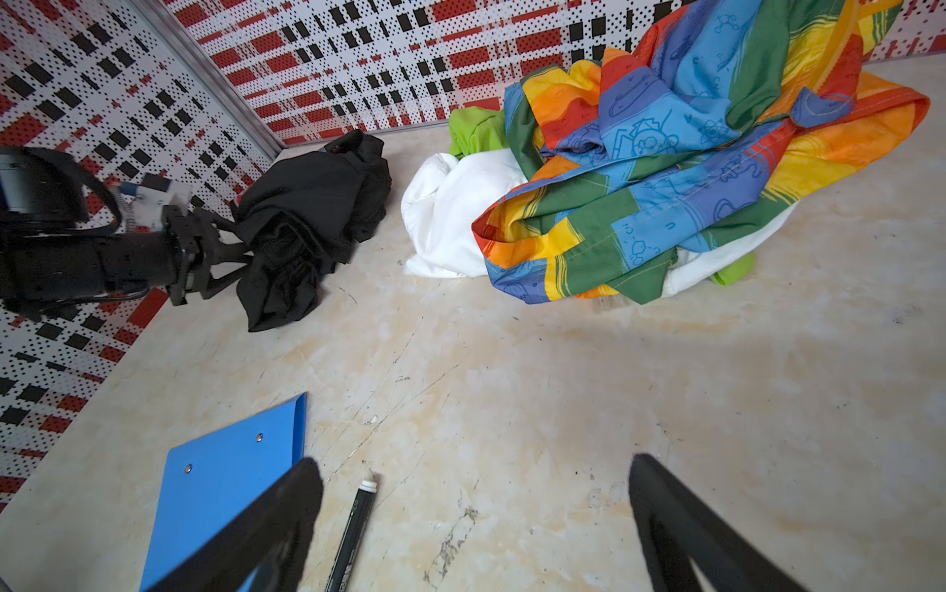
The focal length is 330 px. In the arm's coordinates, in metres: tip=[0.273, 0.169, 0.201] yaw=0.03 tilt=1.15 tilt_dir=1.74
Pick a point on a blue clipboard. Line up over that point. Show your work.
Blue clipboard: at (228, 465)
Going straight down, the gripper lands at: (554, 528)
Gap right in the image ~ -0.319 m
Gap up in the image ~ 0.059 m
Image right, in the arm's axes = (cos(yaw), sin(yaw)) = (cos(0.03), sin(0.03)) = (1.000, 0.030)
Image up, in the arm's axes = (-sin(yaw), cos(yaw)) = (-0.030, 1.000)
Move = gap right * image right + gap up * image up = -0.319 * (1.000, 0.030) + 0.059 * (-0.030, 1.000) = (-0.321, 0.049) m
Goal = tip + move = (0.273, 0.169) + (-0.321, 0.049) = (-0.048, 0.218) m
Length of the move = sqrt((-0.321)**2 + 0.049**2) = 0.325 m
Lined up to begin with (within 0.02 m)? 0.325 >= 0.02, so no
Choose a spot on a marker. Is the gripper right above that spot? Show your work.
Marker: at (343, 566)
Going straight down, the gripper lands at: (554, 528)
Gap right in the image ~ -0.168 m
Gap up in the image ~ -0.019 m
Image right, in the arm's axes = (cos(yaw), sin(yaw)) = (cos(0.03), sin(0.03)) = (1.000, 0.030)
Image up, in the arm's axes = (-sin(yaw), cos(yaw)) = (-0.030, 1.000)
Move = gap right * image right + gap up * image up = -0.168 * (1.000, 0.030) + (-0.019) * (-0.030, 1.000) = (-0.167, -0.024) m
Goal = tip + move = (0.273, 0.169) + (-0.167, -0.024) = (0.106, 0.145) m
Length of the move = sqrt((-0.167)**2 + (-0.024)**2) = 0.169 m
Lined up (within 0.02 m)? 0.169 >= 0.02, so no
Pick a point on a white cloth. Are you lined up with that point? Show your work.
White cloth: at (455, 188)
Going straight down, the gripper lands at: (554, 528)
Gap right in the image ~ -0.057 m
Gap up in the image ~ 0.293 m
Image right, in the arm's axes = (cos(yaw), sin(yaw)) = (cos(0.03), sin(0.03)) = (1.000, 0.030)
Image up, in the arm's axes = (-sin(yaw), cos(yaw)) = (-0.030, 1.000)
Move = gap right * image right + gap up * image up = -0.057 * (1.000, 0.030) + 0.293 * (-0.030, 1.000) = (-0.066, 0.291) m
Goal = tip + move = (0.273, 0.169) + (-0.066, 0.291) = (0.207, 0.460) m
Length of the move = sqrt((-0.066)**2 + 0.291**2) = 0.298 m
Lined up (within 0.02 m)? 0.298 >= 0.02, so no
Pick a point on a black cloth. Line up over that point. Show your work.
Black cloth: at (310, 208)
Going straight down, the gripper lands at: (554, 528)
Gap right in the image ~ -0.251 m
Gap up in the image ~ 0.320 m
Image right, in the arm's axes = (cos(yaw), sin(yaw)) = (cos(0.03), sin(0.03)) = (1.000, 0.030)
Image up, in the arm's axes = (-sin(yaw), cos(yaw)) = (-0.030, 1.000)
Move = gap right * image right + gap up * image up = -0.251 * (1.000, 0.030) + 0.320 * (-0.030, 1.000) = (-0.261, 0.312) m
Goal = tip + move = (0.273, 0.169) + (-0.261, 0.312) = (0.012, 0.481) m
Length of the move = sqrt((-0.261)**2 + 0.312**2) = 0.407 m
Lined up to begin with (within 0.02 m)? 0.407 >= 0.02, so no
